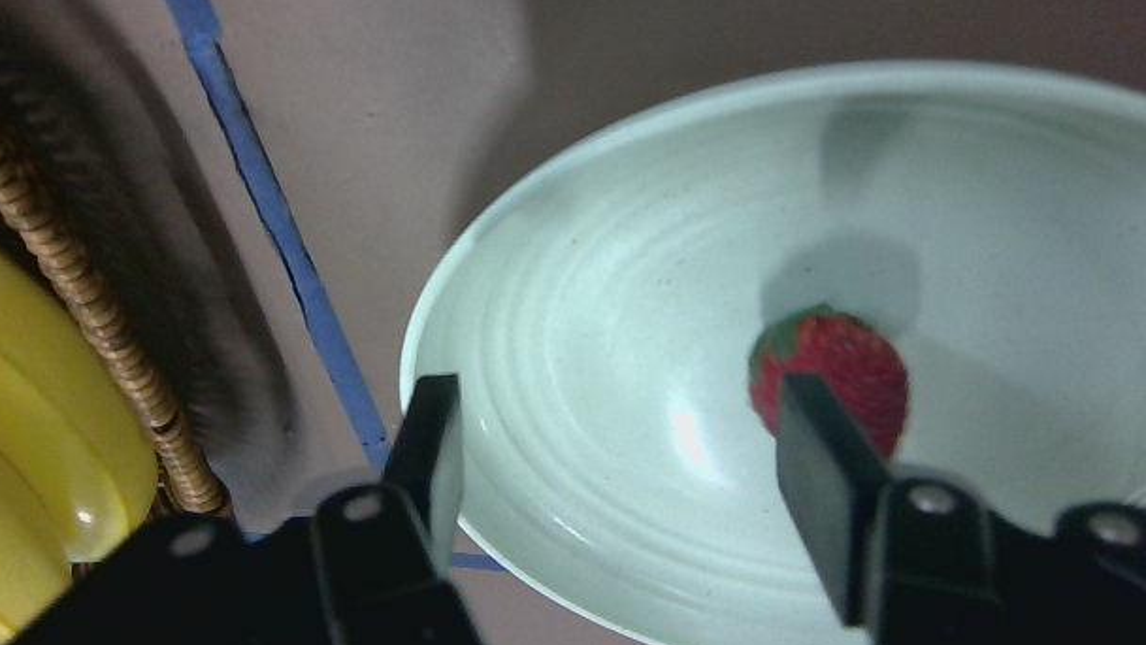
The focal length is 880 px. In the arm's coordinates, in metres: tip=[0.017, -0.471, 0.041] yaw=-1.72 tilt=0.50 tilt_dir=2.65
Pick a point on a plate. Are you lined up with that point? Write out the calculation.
Plate: pixel (581, 315)
Spot straight below the gripper: (644, 275)
Gap right in the picture ≈ -0.014 m
Gap up in the picture ≈ -0.014 m
Picture right, in the arm's axes = (cos(yaw), sin(yaw)) = (cos(-1.72), sin(-1.72)) = (-0.149, -0.989)
Picture up, in the arm's axes = (-sin(yaw), cos(yaw)) = (0.989, -0.149)
Move = gap right * picture right + gap up * picture up = -0.014 * (-0.149, -0.989) + (-0.014) * (0.989, -0.149) = (-0.012, 0.016) m
New position = tip + move = (0.017, -0.471) + (-0.012, 0.016) = (0.005, -0.455) m
Length of the move = sqrt((-0.012)^2 + 0.016^2) = 0.02000 m
Lined up (within 0.02 m)? 0.02000 >= 0.02, so no
